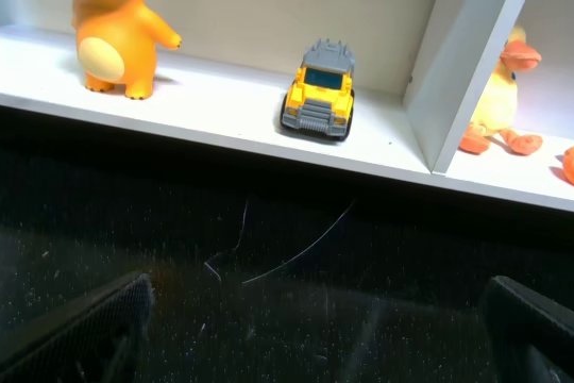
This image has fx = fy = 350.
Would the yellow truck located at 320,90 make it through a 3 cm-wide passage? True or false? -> false
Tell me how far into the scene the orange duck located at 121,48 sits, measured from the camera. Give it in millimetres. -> 292 mm
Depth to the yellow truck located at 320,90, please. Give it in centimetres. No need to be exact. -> 28 cm
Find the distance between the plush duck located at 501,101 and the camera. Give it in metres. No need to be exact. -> 0.34 m
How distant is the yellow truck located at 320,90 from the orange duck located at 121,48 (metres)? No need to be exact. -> 0.17 m
